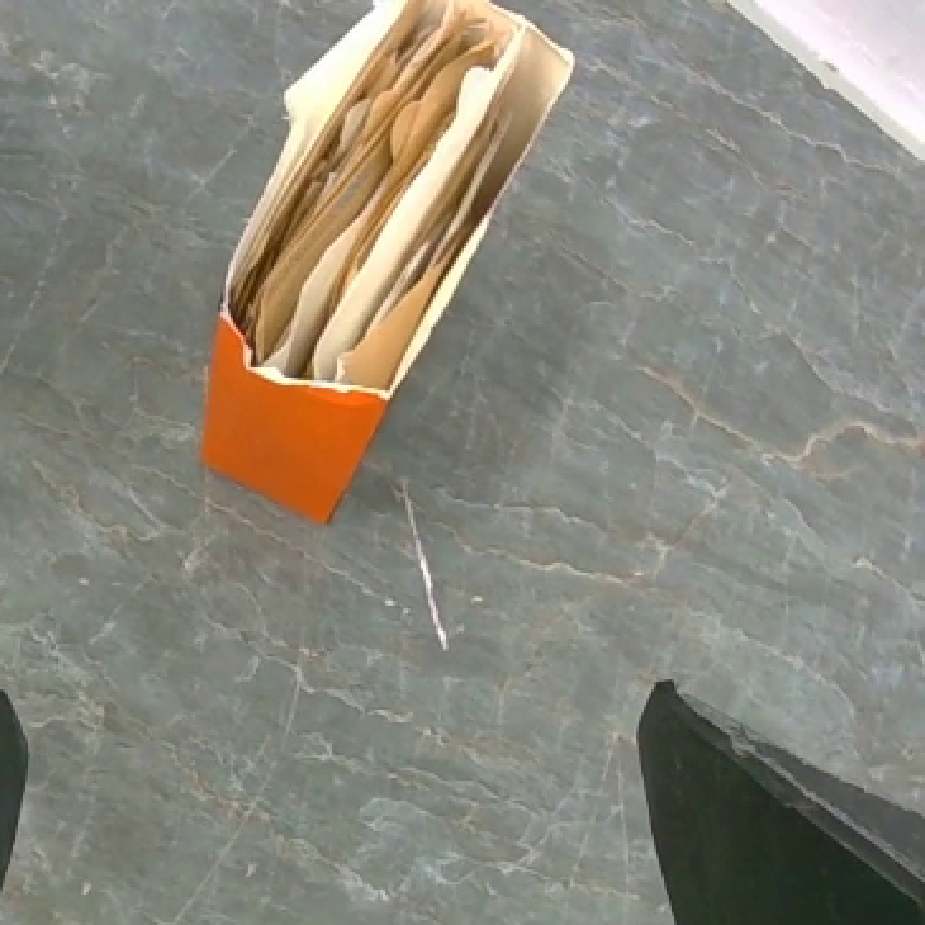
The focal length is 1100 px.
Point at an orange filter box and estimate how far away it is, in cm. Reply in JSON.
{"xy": [290, 427], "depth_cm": 33.3}
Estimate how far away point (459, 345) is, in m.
0.45
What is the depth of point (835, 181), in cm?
49.8
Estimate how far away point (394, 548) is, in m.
0.43
